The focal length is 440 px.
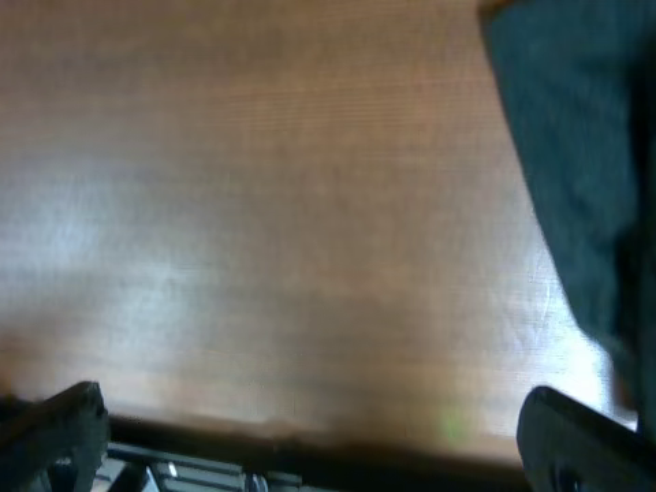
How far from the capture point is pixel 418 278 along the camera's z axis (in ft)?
0.787

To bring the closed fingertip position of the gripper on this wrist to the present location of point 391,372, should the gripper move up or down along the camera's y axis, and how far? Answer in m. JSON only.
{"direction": "down", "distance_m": 0.044}

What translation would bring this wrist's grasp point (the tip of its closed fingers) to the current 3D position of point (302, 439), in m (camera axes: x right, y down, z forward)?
(-0.016, 0.109, 0.234)

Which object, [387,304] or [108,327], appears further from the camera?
[108,327]

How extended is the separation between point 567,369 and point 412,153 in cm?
14.8

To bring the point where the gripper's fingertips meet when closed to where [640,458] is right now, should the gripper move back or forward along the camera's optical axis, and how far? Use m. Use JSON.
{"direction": "back", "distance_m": 0.030}

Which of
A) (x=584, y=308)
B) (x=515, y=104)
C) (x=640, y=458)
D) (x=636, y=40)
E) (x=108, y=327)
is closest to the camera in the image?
(x=640, y=458)

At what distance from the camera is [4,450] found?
2.49 inches

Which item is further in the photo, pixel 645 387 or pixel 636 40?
pixel 645 387

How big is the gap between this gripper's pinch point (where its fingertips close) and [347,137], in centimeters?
14.7

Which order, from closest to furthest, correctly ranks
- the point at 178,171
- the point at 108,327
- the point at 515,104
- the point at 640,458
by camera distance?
the point at 640,458 < the point at 515,104 < the point at 178,171 < the point at 108,327

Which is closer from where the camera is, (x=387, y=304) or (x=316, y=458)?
(x=387, y=304)

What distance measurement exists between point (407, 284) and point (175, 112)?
0.503ft

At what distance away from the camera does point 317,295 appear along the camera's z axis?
262mm

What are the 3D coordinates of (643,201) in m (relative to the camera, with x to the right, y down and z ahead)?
(0.129, -0.018, 0.184)

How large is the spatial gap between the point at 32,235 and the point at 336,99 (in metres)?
0.235

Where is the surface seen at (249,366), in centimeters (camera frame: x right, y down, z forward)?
(-5.5, 8.4, 30.6)

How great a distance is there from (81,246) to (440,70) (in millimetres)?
247

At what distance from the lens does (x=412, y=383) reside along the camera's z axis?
276 millimetres

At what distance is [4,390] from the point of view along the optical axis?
0.404m

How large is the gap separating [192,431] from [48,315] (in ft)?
0.478

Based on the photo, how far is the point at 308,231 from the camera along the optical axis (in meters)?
0.243

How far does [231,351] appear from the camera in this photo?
302mm

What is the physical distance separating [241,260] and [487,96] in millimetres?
158

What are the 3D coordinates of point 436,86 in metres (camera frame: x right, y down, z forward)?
(0.047, -0.069, 0.193)

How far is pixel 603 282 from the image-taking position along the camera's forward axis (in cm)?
20.9

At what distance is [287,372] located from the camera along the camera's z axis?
29.8 centimetres
